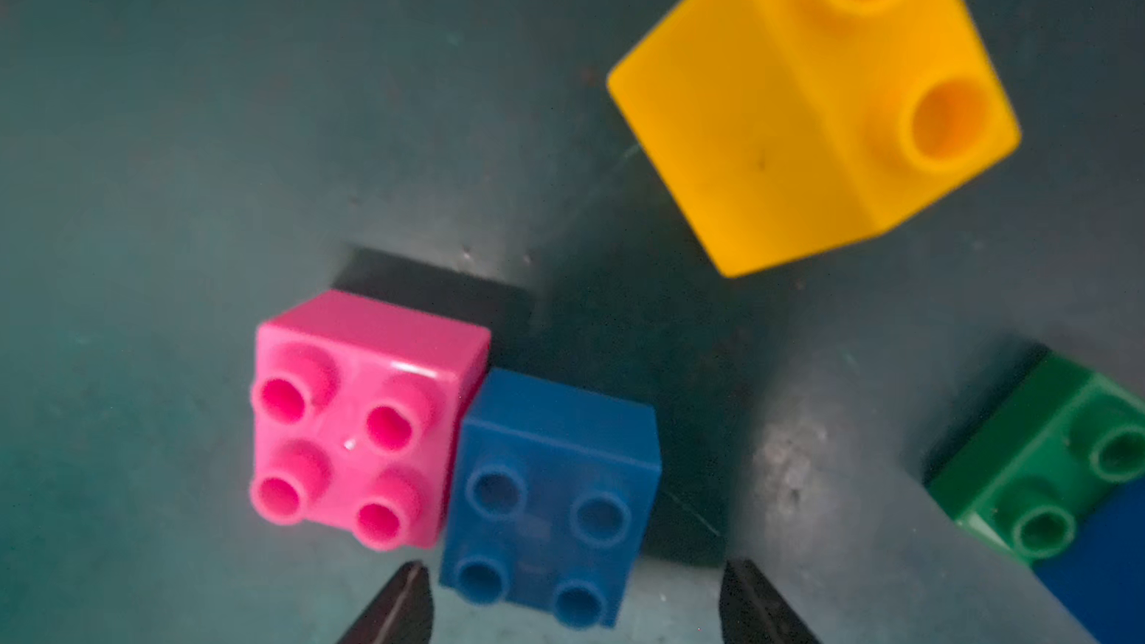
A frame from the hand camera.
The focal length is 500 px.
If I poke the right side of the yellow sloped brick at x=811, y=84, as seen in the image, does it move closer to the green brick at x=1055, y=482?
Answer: no
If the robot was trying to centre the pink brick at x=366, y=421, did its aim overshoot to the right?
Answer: yes
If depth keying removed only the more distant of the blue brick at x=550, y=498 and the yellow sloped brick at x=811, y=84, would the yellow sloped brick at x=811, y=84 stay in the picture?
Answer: yes
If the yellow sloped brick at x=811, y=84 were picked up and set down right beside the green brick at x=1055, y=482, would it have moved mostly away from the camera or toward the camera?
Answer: away from the camera
